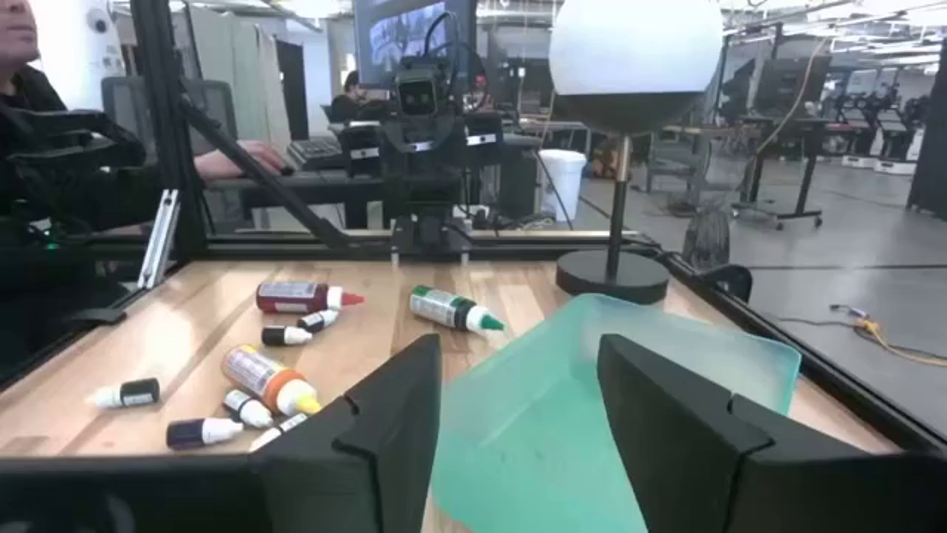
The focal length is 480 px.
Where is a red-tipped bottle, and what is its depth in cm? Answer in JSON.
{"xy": [284, 296], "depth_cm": 54.7}
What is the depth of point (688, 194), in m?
4.787
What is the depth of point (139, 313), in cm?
55.2
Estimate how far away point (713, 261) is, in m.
2.518
